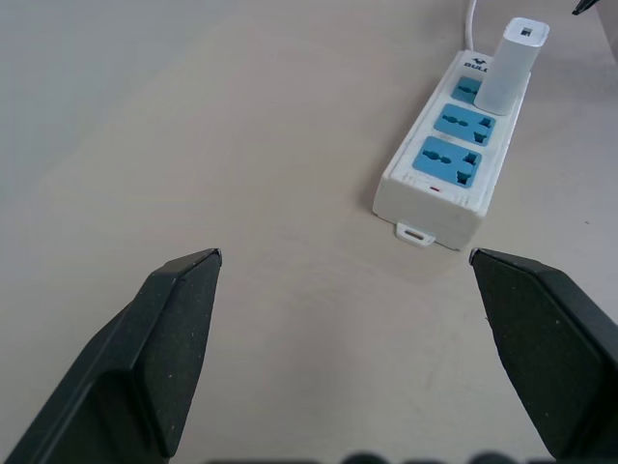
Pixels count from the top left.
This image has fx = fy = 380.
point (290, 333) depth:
0.173 m
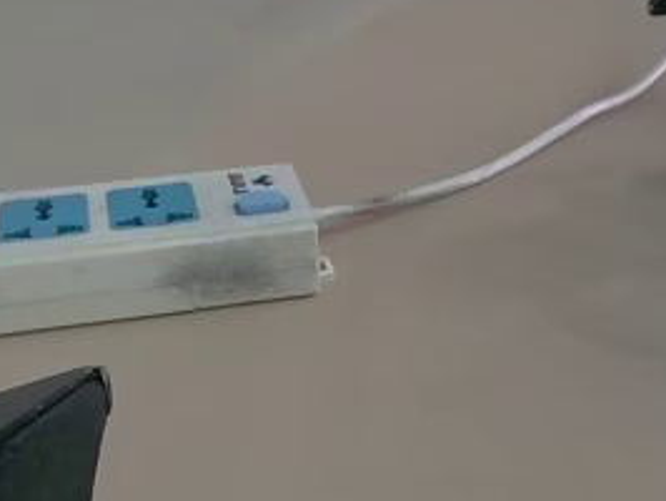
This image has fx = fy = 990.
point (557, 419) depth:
0.335 m
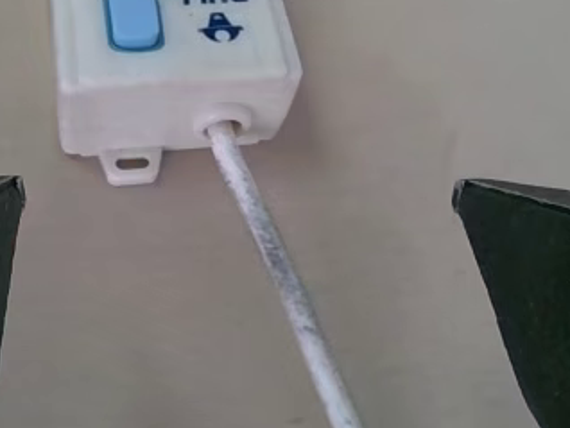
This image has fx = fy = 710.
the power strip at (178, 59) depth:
0.156 m
